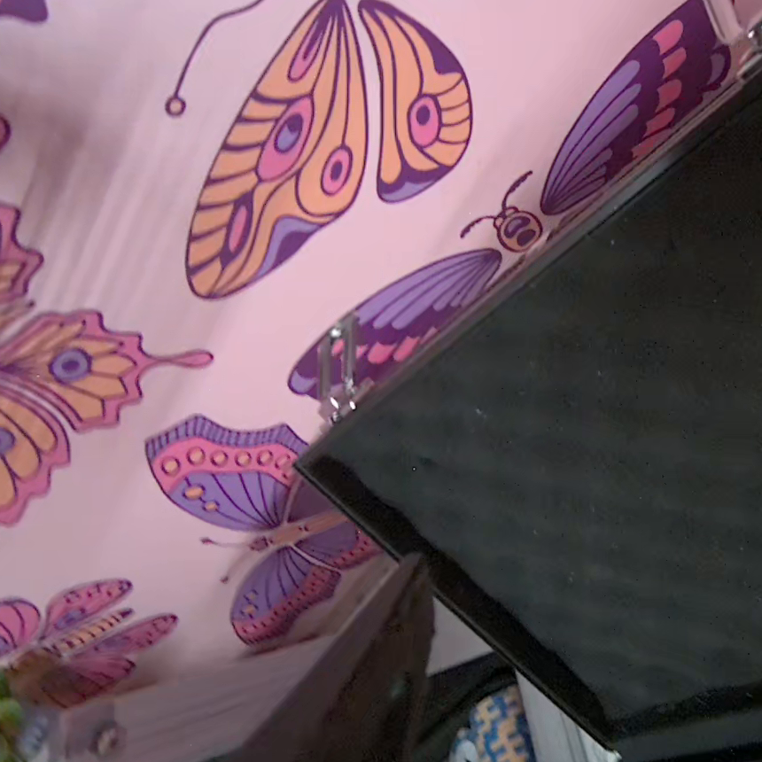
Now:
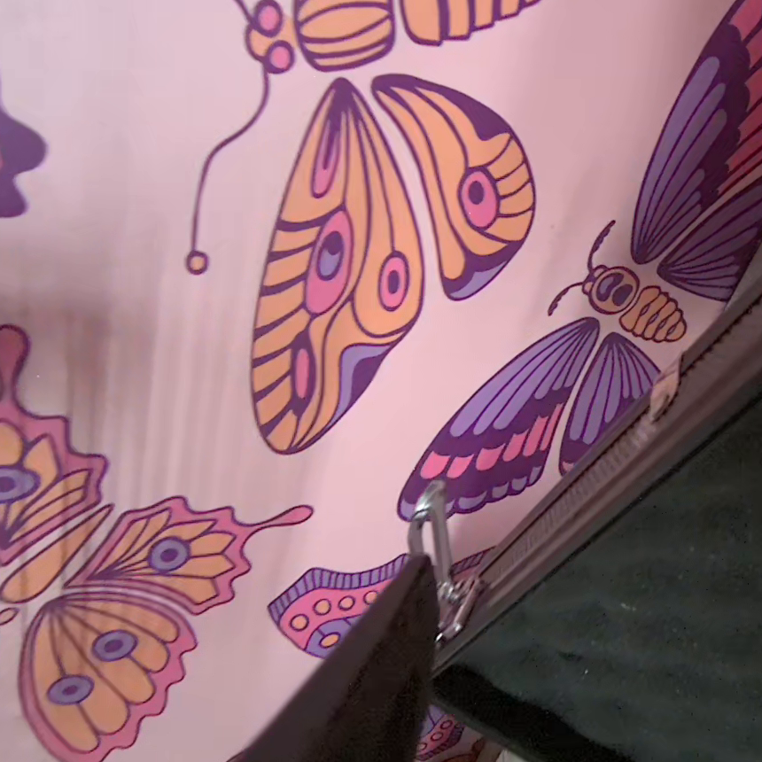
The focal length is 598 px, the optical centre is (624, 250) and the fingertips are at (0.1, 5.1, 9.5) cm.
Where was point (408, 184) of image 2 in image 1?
[369, 92]
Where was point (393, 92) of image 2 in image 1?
[375, 14]
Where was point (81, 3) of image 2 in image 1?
out of view
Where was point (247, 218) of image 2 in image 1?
[228, 82]
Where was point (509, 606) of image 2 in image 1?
[383, 398]
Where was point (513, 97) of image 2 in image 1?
[470, 46]
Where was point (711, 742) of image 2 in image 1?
[521, 547]
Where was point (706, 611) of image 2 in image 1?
[534, 426]
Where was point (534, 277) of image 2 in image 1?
[455, 201]
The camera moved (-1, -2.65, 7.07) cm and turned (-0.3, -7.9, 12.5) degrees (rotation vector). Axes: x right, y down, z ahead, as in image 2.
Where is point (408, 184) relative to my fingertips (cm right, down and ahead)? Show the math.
In image 1: (369, 92)
Lens distortion: small, but non-square pixels can throw off triangulation
Depth ≈ 25.9 cm
Right of the camera ≈ -9.3 cm
Down from the camera ≈ -2.7 cm
Offset = (right, down, depth) − fingertips = (-9.3, -2.7, 25.9) − (0.1, 5.1, 9.5) = (-9.4, -7.8, 16.4) cm
If I closed now, would that point be between the fingertips? no
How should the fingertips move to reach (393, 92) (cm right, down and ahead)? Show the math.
In image 1: (375, 14)
Lens distortion: small, but non-square pixels can throw off triangulation
Depth ≈ 23.6 cm
Right of the camera ≈ -9.1 cm
Down from the camera ≈ -5.8 cm
Offset = (right, down, depth) − fingertips = (-9.1, -5.8, 23.6) − (0.1, 5.1, 9.5) = (-9.2, -10.9, 14.1) cm
If I closed now, would that point be between the fingertips? no
